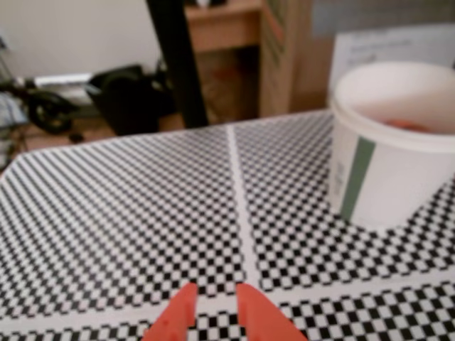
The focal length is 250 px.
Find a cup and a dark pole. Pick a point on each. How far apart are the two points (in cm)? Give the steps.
Cup: pixel (390, 171), depth: about 15.2 cm
Dark pole: pixel (177, 64), depth: about 26.8 cm
Gap across the image: about 19.4 cm
Depth gap = 26.8 - 15.2 = 11.6 cm
Straight-line distance = sqrt(gap across the image^2 + depth gap^2) = sqrt(19.4^2 + 11.6^2) = 22.6 cm
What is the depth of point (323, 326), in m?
0.149
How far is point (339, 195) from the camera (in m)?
0.195
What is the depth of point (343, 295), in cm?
16.0
